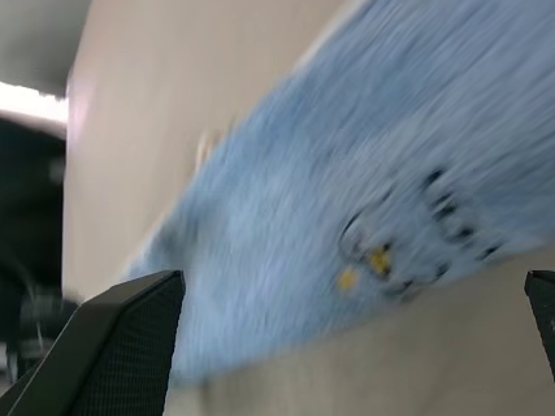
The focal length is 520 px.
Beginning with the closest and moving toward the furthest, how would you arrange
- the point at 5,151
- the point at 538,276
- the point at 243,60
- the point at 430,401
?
the point at 538,276 < the point at 430,401 < the point at 243,60 < the point at 5,151

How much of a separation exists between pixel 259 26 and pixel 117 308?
19.6cm

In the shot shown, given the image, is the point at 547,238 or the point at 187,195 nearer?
the point at 547,238

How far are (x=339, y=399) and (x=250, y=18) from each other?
179 millimetres

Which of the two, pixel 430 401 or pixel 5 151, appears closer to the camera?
pixel 430 401

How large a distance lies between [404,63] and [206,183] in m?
0.129

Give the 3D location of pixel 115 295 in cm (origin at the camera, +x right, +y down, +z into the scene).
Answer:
(-2.6, 1.4, 8.2)

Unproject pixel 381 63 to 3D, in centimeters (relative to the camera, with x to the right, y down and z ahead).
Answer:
(2.9, -4.0, 14.4)

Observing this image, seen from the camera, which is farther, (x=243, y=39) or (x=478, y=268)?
(x=243, y=39)

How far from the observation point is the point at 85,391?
61 millimetres

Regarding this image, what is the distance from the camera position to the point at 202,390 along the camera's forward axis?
0.270 m

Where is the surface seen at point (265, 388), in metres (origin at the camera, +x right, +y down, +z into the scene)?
(-0.005, 0.079, 0.221)

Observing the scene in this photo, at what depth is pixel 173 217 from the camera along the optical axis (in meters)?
0.279

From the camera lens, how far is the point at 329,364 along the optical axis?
0.185 meters

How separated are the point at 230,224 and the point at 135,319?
0.493 ft

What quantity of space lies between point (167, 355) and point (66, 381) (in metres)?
0.031

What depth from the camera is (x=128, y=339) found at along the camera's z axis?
7.3 centimetres

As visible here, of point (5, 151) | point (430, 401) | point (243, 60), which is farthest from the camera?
point (5, 151)

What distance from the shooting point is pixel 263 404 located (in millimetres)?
222

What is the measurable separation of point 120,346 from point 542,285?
0.244 feet

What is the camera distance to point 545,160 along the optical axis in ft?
0.324

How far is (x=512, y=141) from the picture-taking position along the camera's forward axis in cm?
10.3

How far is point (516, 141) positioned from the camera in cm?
10.2
